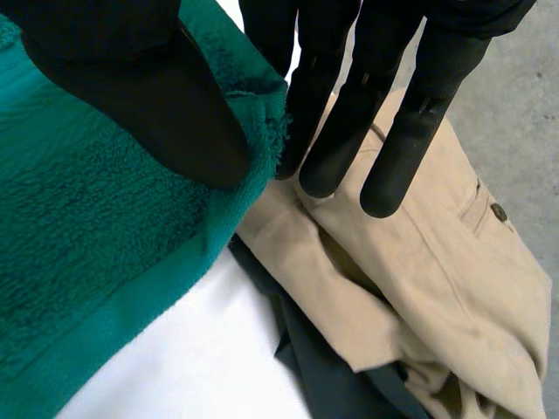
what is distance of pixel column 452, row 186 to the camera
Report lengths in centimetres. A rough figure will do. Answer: 24 centimetres
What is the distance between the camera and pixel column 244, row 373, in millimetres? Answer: 190 millimetres
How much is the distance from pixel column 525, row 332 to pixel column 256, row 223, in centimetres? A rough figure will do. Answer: 17 centimetres
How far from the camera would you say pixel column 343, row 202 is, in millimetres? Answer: 196 millimetres
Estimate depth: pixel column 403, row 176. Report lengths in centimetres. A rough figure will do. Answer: 13 centimetres
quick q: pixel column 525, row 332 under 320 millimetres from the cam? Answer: yes
